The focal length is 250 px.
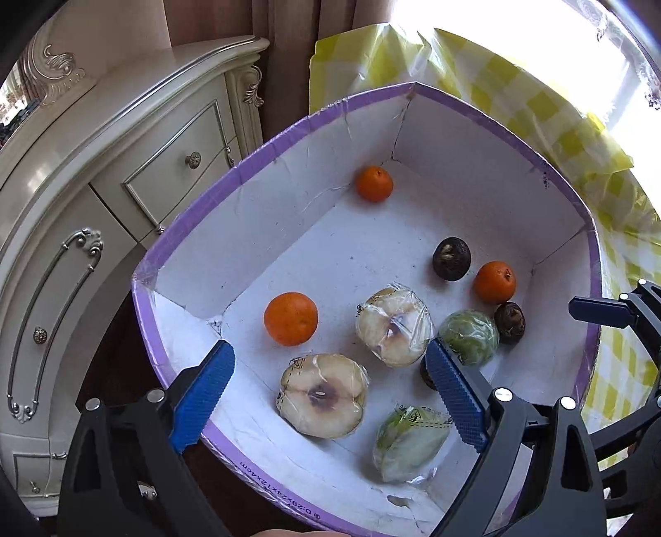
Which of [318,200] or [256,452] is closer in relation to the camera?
[256,452]

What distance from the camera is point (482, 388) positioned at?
72 mm

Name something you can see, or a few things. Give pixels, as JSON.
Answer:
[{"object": "yellow-and-white checked tablecloth", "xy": [558, 124]}]

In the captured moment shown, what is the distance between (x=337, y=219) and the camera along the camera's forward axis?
0.26 meters

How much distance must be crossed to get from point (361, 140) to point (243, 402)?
236mm

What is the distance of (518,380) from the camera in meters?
0.16

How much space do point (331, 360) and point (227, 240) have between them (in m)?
0.11

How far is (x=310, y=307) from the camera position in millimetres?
190

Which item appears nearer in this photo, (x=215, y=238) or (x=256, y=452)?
(x=256, y=452)

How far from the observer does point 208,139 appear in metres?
0.36

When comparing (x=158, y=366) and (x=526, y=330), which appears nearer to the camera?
(x=158, y=366)

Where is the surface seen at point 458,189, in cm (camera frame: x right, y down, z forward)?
(15.3, -10.3, 27.0)

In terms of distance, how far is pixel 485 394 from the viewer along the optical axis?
0.07m

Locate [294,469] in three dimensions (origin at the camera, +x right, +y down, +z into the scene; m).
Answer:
(-0.019, 0.101, 0.102)

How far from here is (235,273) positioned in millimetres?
191

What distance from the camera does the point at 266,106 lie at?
0.42 m

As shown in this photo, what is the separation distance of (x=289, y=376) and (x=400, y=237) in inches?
6.76

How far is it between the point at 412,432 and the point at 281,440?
0.278 feet
